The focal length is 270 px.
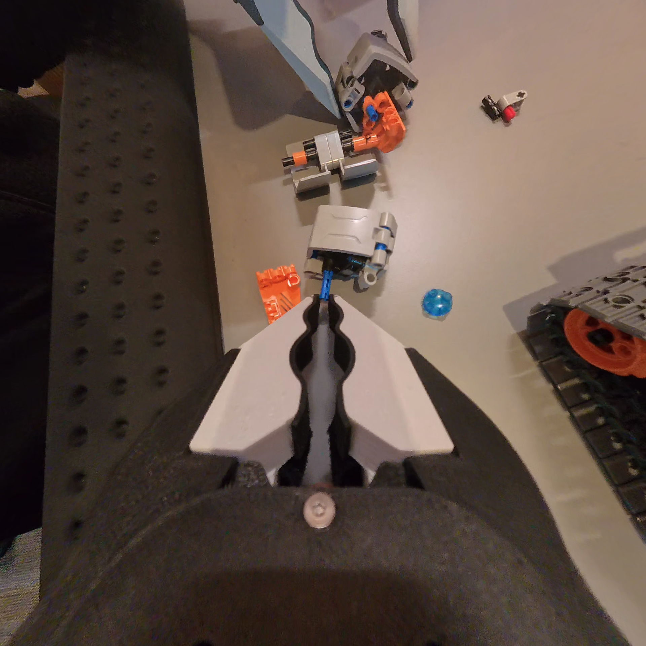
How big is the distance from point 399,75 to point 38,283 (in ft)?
0.839

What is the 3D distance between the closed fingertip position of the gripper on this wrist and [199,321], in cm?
7.2

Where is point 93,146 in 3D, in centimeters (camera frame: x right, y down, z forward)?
(-16.0, -12.3, 18.8)

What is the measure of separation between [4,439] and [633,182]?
1.247 ft

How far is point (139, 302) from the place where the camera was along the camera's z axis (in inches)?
6.12

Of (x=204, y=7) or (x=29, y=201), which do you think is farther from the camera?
(x=204, y=7)

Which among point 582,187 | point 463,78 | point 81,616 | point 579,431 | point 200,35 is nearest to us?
point 81,616

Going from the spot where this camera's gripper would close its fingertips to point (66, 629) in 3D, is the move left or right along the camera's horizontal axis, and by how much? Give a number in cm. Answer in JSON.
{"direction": "left", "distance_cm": 3.6}

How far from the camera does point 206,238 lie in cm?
17.7

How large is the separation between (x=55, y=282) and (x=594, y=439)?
0.999 ft

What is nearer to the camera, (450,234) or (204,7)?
(450,234)

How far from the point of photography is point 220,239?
183 millimetres

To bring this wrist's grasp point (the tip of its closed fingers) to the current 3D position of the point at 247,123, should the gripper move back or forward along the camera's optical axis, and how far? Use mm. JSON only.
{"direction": "forward", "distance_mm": 52}

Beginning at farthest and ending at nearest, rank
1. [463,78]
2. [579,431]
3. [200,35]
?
[200,35]
[463,78]
[579,431]

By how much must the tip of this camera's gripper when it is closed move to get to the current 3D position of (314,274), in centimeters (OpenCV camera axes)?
(-0.6, -1.3, 0.4)

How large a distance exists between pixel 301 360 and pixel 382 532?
62 mm

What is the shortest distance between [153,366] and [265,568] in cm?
13.2

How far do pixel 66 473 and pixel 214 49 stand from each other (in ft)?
1.052

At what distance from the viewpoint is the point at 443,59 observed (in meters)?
0.195

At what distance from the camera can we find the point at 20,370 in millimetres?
154

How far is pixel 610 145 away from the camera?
0.538 ft

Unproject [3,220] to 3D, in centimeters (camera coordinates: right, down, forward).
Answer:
(-18.8, -6.0, 15.9)

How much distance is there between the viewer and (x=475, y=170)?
172mm

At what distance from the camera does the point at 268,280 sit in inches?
6.24

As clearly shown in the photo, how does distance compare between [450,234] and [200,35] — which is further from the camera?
[200,35]

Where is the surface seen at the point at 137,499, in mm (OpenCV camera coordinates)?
(-37, 35, 54)

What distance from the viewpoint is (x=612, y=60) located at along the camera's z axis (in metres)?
0.177
